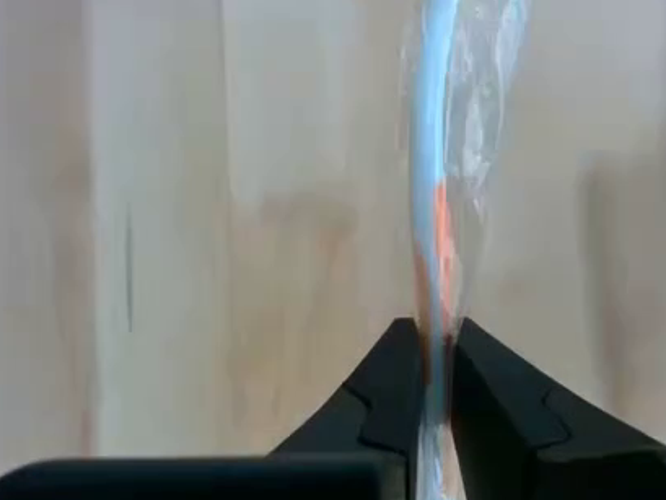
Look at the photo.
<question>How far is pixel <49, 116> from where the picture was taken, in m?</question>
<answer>0.186 m</answer>
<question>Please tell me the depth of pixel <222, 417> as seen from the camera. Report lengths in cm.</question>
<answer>17.8 cm</answer>
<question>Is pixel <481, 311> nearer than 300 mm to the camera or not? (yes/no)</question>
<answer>yes</answer>
